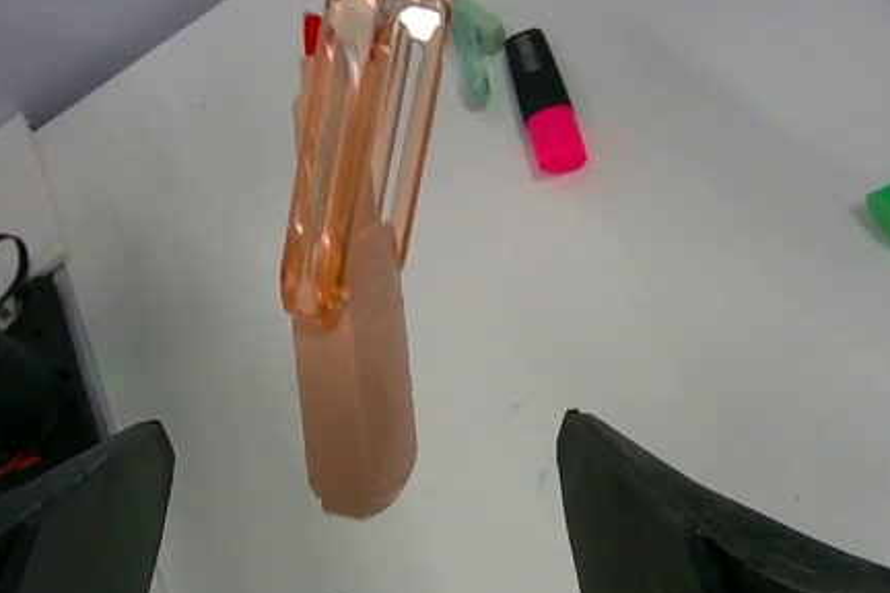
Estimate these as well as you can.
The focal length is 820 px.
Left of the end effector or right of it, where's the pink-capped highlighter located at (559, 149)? right
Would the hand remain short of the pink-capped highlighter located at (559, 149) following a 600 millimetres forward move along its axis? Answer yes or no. no
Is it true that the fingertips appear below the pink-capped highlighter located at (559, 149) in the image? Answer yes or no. yes
